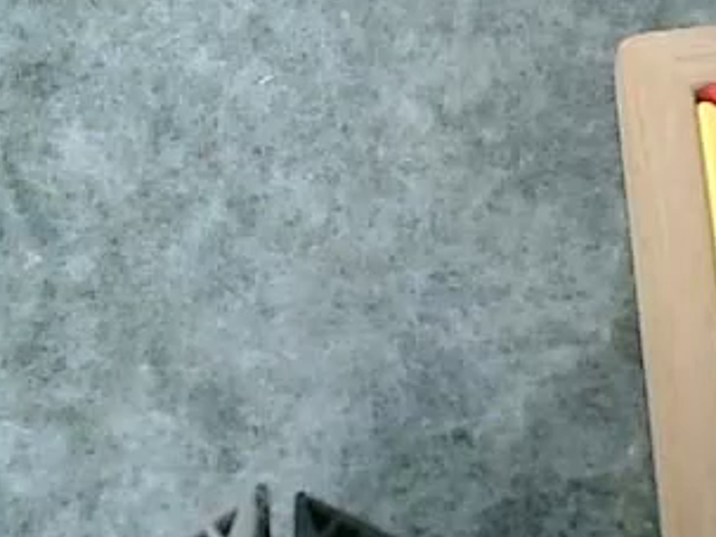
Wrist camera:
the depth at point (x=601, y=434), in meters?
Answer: Along the camera's viewing axis, point (x=601, y=434) is 0.139 meters out.
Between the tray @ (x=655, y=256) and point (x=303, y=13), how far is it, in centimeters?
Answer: A string stretched from point (x=303, y=13) to the tray @ (x=655, y=256) would measure 6.4 centimeters.
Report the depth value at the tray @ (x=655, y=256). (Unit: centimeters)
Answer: The camera sees the tray @ (x=655, y=256) at a depth of 14.1 centimeters.
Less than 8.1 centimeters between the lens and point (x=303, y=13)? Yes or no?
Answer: No
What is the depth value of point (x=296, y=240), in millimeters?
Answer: Point (x=296, y=240) sits 154 millimeters from the camera.
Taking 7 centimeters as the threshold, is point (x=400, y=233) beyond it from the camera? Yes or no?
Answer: Yes
